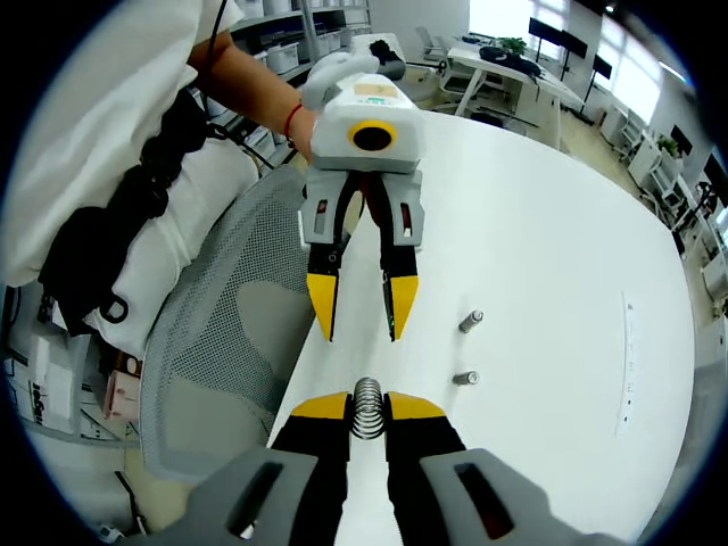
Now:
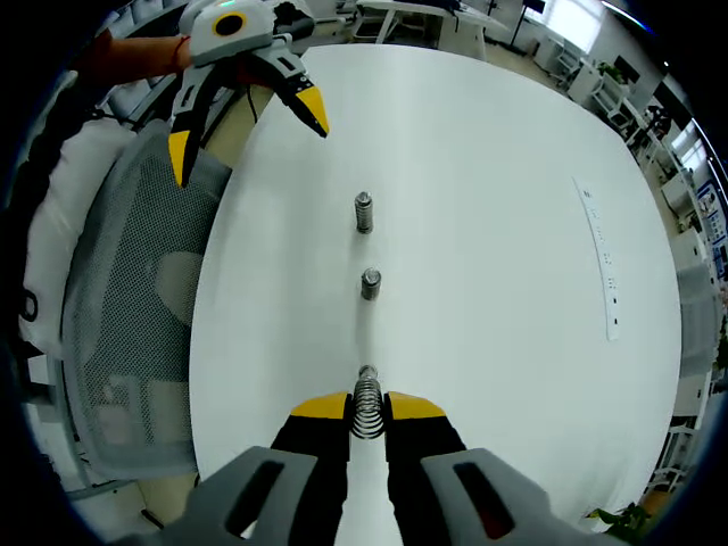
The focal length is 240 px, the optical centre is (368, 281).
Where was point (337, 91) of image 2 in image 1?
[447, 177]
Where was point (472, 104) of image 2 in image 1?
[556, 212]
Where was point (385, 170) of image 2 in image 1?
[485, 277]
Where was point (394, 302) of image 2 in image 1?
[473, 390]
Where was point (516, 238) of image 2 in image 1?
[567, 349]
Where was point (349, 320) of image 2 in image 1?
[439, 398]
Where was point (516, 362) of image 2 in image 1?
[543, 444]
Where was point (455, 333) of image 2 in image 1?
[508, 418]
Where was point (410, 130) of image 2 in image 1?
[507, 238]
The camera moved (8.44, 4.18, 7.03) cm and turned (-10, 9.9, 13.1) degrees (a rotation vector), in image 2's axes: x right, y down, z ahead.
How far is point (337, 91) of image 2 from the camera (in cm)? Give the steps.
Match in image 1: (447, 177)
Lens distortion: too large to triangulate
Depth: about 33.6 cm
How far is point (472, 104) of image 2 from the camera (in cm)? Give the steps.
Match in image 1: (556, 212)
Lens distortion: too large to triangulate
Depth: about 33.3 cm
